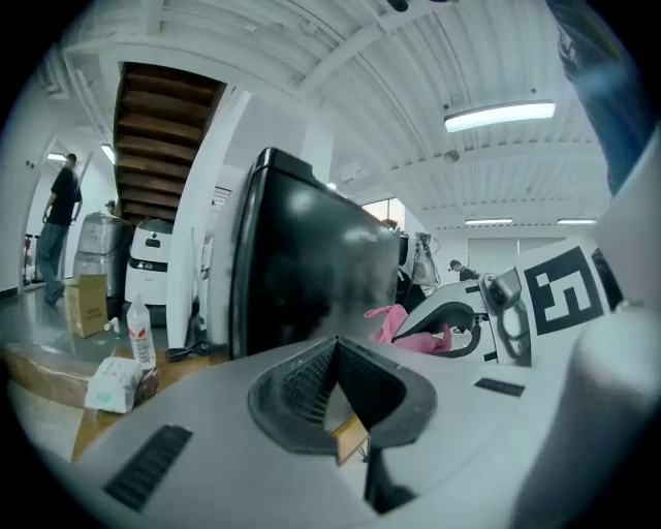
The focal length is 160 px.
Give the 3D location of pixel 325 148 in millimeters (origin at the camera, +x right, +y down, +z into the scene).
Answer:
(-82, -1134, 1370)

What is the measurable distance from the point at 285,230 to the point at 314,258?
0.06 m

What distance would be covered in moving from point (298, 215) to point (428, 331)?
0.21 meters

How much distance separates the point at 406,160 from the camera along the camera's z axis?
2.20 m

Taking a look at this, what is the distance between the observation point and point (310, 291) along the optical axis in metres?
0.21

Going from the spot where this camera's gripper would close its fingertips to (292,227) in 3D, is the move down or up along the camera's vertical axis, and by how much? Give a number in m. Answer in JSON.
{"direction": "up", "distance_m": 0.095}

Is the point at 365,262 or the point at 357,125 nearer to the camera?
the point at 365,262

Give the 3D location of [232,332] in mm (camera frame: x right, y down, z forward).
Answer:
(-122, 86, 160)

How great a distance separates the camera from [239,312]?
155 millimetres

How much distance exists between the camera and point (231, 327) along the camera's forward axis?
0.530ft

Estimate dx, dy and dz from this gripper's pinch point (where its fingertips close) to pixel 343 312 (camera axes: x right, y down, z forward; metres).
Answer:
(0.008, 0.037, 0.154)

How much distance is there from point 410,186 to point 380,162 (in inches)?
45.82

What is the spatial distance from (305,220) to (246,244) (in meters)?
0.08

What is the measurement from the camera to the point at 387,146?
196.8 cm

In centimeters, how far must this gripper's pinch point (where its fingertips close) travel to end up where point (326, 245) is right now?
14.4

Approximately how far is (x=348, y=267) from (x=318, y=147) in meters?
1.53

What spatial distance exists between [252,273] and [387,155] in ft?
9.26

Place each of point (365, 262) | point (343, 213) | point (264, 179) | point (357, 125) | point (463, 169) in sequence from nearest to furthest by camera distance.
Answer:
point (264, 179)
point (343, 213)
point (365, 262)
point (357, 125)
point (463, 169)

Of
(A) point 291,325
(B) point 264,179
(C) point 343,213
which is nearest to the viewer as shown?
(B) point 264,179

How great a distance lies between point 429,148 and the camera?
5.923 ft

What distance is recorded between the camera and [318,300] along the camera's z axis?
224mm

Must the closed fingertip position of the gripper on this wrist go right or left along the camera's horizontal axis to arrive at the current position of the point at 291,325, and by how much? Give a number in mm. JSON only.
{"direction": "left", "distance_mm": 64}

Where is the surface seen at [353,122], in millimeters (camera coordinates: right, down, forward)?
(256, -1804, 1628)

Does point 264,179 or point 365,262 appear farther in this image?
point 365,262

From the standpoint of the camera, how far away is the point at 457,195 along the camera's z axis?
2850mm

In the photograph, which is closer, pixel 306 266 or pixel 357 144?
pixel 306 266

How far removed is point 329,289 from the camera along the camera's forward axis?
238 mm
